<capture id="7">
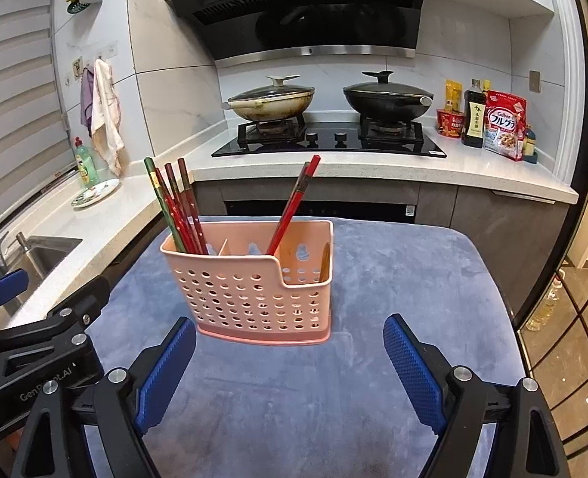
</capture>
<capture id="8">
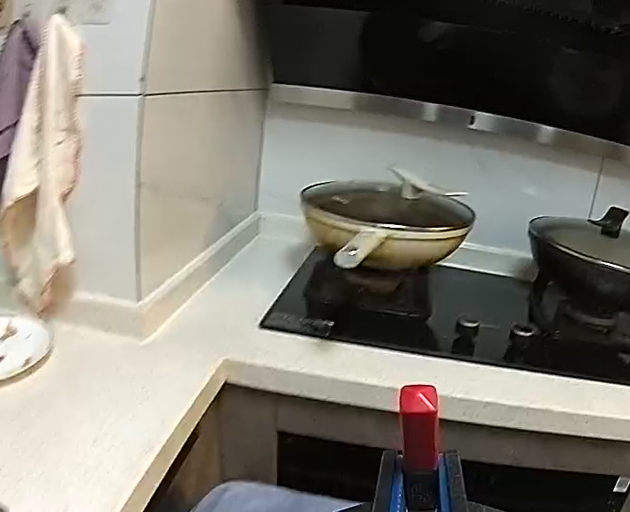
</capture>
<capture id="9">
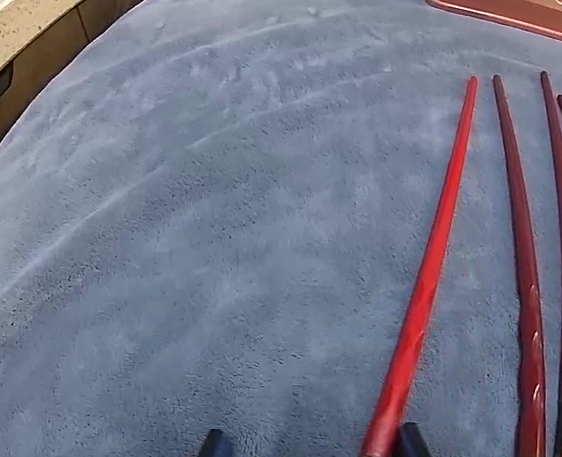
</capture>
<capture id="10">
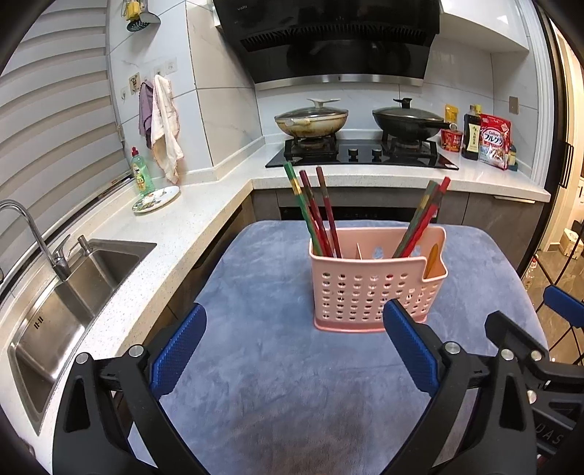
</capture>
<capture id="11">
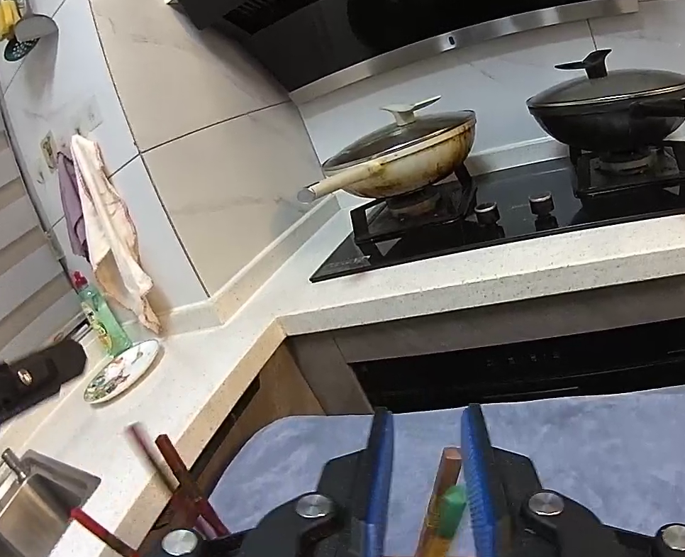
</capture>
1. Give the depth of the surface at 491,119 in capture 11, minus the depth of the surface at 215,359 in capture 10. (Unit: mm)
706 mm.
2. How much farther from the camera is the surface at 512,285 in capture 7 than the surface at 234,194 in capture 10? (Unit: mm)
131 mm.
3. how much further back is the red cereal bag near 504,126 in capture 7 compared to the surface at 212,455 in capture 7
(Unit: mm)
Around 493 mm.
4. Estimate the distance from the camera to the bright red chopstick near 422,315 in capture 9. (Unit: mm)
Around 134 mm.
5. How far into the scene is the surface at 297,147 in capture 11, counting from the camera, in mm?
Around 1151 mm.
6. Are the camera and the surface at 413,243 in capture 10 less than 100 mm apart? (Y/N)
N.
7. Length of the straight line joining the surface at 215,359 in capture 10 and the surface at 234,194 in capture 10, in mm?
Around 483 mm.
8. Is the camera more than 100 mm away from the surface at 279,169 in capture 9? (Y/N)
Y.
